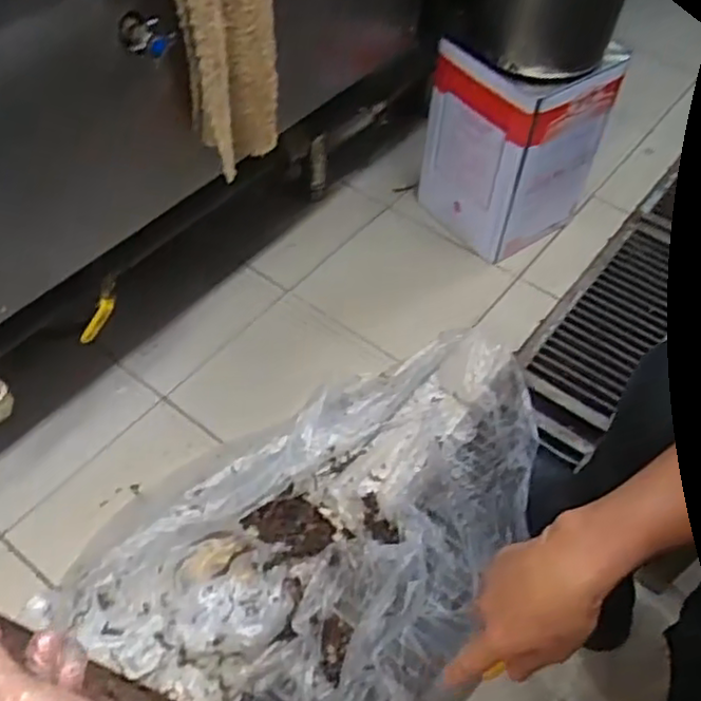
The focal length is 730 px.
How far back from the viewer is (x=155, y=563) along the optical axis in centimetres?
95.2

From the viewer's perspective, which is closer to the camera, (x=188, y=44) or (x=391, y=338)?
(x=188, y=44)

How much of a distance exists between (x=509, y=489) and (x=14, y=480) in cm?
72.0

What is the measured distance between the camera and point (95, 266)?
2.814ft

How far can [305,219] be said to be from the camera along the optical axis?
1.437 metres

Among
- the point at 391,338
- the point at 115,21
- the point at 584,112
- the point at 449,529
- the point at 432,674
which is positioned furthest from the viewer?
the point at 391,338

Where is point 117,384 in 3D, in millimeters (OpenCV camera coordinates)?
(-378, 56, 1189)

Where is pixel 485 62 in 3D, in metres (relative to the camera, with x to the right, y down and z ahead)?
(0.213, -0.455, 1.158)

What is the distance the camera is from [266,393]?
126.7cm

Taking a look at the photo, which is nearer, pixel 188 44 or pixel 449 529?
pixel 188 44

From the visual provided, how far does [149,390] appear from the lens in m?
1.189

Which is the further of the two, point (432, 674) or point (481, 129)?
point (481, 129)

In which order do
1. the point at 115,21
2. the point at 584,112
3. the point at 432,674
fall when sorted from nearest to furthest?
the point at 115,21, the point at 432,674, the point at 584,112

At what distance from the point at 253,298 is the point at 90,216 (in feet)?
1.674

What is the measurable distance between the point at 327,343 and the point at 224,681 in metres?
0.599

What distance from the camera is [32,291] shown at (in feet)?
2.560

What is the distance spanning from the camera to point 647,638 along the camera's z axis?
3.174ft

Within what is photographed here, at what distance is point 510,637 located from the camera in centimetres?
54.2

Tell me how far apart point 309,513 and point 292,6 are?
66.5cm

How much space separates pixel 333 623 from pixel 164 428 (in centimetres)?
40.0

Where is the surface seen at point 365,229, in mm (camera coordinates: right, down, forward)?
(30, -238, 1443)

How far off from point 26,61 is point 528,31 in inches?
28.29

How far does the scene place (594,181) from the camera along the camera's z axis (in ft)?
4.826
